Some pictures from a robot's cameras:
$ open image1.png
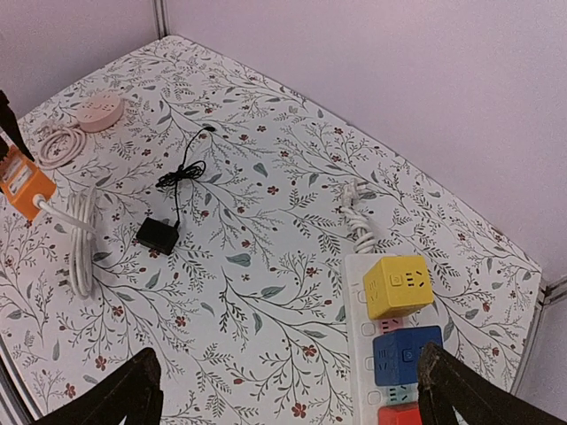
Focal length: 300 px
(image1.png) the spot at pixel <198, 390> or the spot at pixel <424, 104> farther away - the spot at pixel <424, 104>
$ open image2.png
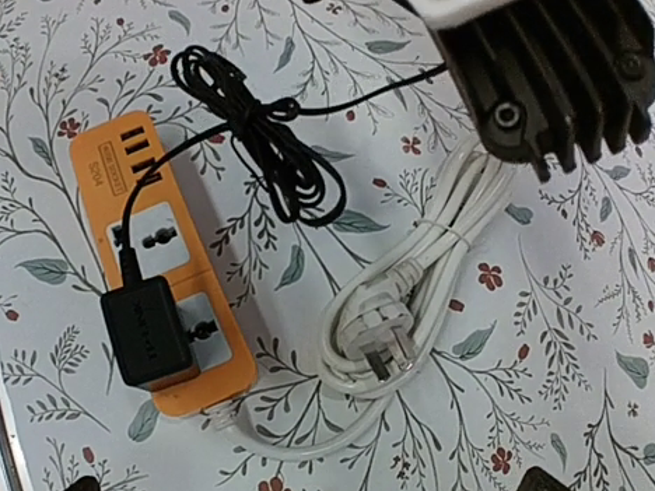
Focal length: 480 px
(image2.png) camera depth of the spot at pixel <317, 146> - 28.1 centimetres
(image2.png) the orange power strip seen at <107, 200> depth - 21.9 centimetres
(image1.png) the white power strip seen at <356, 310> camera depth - 34.4 centimetres
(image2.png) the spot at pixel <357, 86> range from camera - 30.1 centimetres
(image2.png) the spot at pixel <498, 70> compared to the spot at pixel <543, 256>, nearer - the spot at pixel <498, 70>
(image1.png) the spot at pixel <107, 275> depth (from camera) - 36.1 centimetres
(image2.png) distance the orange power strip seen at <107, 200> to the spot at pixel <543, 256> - 25.1 centimetres
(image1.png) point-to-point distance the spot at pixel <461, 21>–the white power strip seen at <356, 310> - 41.5 centimetres
